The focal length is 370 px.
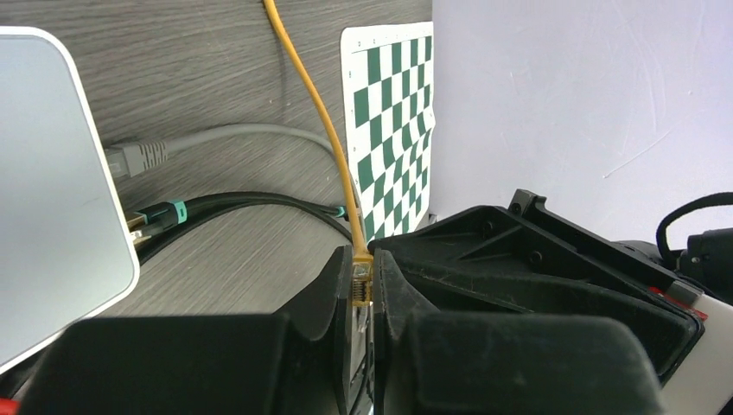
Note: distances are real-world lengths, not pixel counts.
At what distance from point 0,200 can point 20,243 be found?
0.050 ft

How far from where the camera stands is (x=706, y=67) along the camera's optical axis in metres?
0.52

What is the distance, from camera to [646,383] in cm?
3.0

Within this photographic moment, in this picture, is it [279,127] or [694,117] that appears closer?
[279,127]

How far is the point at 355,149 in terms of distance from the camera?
1.310 ft

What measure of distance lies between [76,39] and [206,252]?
12.4cm

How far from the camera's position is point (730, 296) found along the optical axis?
17.7 cm

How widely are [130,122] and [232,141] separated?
0.07m

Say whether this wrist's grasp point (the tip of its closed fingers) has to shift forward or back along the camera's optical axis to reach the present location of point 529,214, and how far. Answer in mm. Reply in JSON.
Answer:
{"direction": "forward", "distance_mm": 49}

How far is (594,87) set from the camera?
0.59 m

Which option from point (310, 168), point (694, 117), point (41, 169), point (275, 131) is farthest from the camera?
point (694, 117)

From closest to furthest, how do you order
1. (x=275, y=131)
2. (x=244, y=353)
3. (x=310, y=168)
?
(x=244, y=353) → (x=275, y=131) → (x=310, y=168)

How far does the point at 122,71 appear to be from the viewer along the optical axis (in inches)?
6.46

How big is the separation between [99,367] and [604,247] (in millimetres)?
194

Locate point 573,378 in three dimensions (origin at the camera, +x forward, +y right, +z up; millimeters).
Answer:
(31, 17, -14)

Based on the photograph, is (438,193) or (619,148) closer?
(619,148)

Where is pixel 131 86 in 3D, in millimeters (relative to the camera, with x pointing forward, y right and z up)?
(169, -107, 56)

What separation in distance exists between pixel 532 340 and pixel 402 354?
0.02 meters

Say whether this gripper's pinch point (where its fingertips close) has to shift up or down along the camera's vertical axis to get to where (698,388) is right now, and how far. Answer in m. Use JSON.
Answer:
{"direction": "down", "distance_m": 0.047}

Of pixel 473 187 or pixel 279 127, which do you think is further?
pixel 473 187

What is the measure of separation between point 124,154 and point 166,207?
0.03 metres

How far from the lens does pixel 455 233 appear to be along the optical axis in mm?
192

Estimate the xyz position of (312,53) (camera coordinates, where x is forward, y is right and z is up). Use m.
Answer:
(0.299, -0.043, 0.125)

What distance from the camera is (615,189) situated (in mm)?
657

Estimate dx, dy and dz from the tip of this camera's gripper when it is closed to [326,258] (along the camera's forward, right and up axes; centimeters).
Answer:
(22.5, -3.7, -3.1)

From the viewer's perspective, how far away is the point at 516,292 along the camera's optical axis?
15.4 cm

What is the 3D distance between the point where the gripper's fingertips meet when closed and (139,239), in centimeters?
10.5
